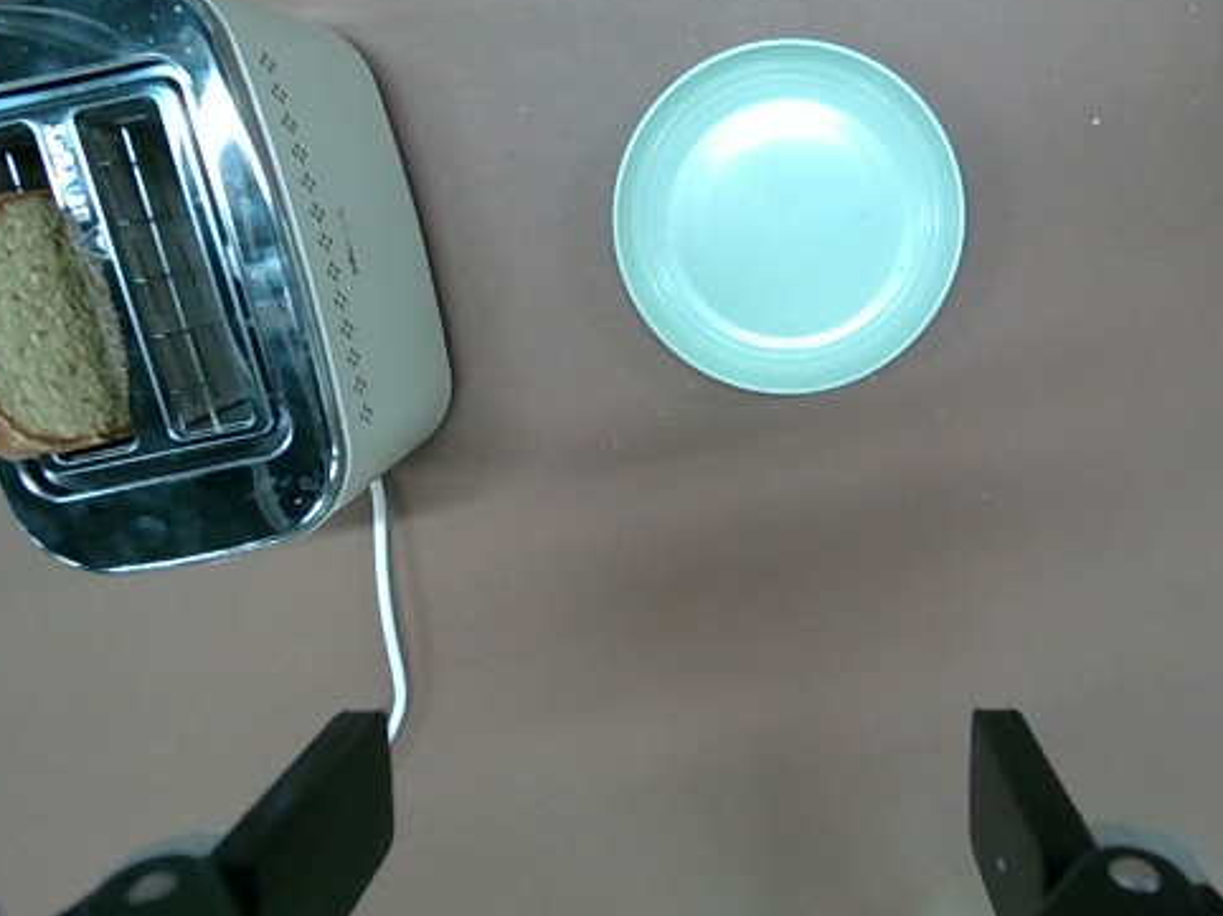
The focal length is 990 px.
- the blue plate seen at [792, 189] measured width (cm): 19.7
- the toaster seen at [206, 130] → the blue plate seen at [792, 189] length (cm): 30.1
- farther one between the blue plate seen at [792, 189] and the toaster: blue plate
